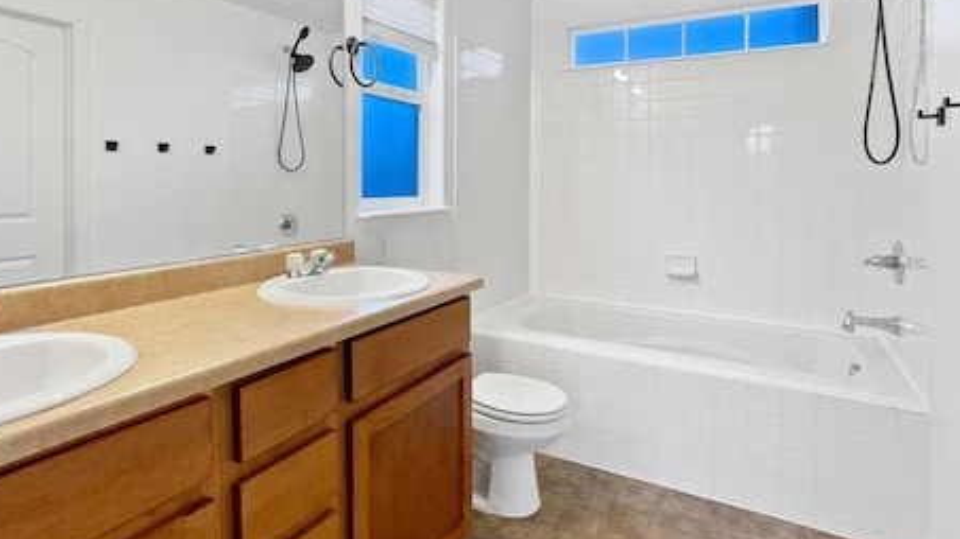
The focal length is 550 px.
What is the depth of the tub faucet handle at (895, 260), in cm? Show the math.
Edge pixels: (862, 262), (927, 266)
Actual span ≈ 25.7 cm
Apparent span = √((927 - 862)² + (266 - 262)²) = 65 px
Depth = focal length · actual span / apparent span = 550 · 25.7 / 65 = 217.5 cm
